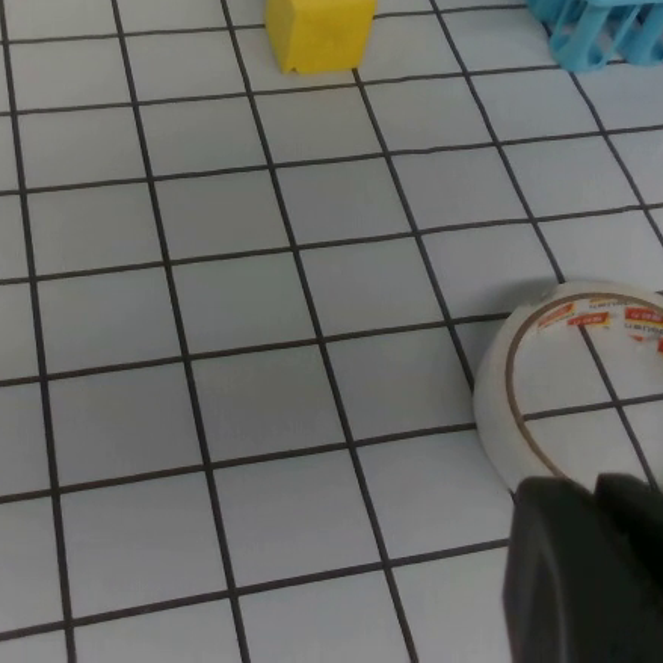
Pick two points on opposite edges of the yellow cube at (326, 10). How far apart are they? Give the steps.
True size: about 5.2 cm
Endpoints: (266, 10), (373, 10)
Size in the image = 373 - 266 = 107 px
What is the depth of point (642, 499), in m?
0.104
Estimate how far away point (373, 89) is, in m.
0.429
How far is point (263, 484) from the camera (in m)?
0.314
